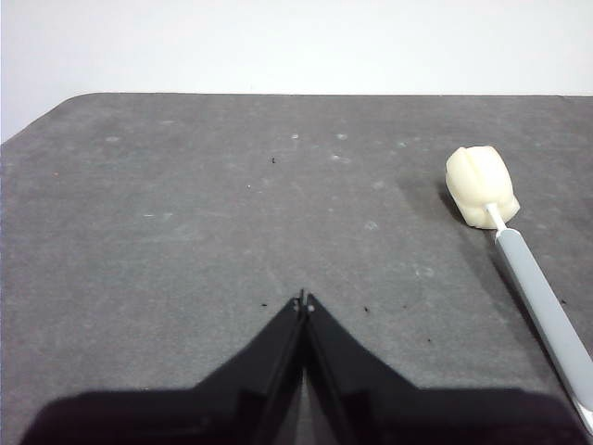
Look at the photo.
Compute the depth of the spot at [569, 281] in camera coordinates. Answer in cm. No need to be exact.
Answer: ~33 cm.
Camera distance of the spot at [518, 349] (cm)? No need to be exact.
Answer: ~27 cm.
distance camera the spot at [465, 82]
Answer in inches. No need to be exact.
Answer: ~28 in.
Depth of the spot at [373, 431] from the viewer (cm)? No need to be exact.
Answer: ~5 cm.
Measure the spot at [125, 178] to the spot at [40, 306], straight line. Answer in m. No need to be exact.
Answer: ~0.19 m.
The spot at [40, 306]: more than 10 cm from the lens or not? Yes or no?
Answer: Yes.
